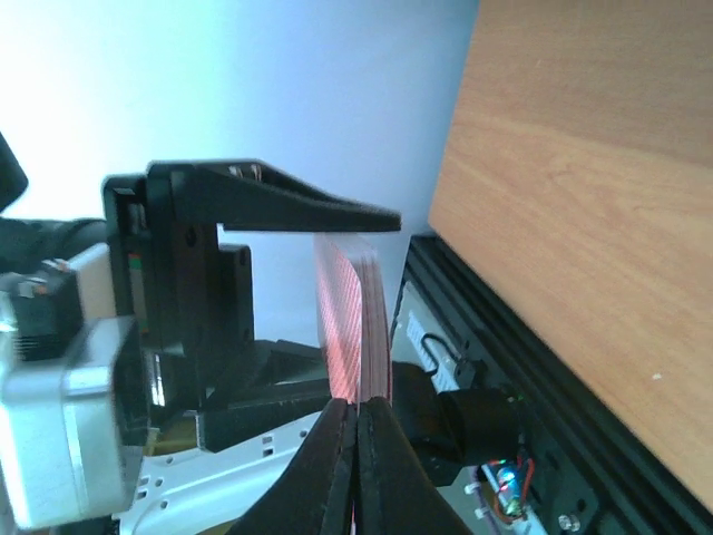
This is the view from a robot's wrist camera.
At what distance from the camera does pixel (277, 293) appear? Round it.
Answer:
~25in.
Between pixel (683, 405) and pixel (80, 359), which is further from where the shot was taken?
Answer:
Pixel (683, 405).
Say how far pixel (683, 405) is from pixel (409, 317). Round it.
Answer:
~16in.
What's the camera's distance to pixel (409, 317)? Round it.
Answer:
~25in.
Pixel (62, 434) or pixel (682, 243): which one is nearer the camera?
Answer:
Pixel (62, 434).
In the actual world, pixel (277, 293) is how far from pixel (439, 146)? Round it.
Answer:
~12in.
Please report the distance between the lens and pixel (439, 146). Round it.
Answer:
~23in.
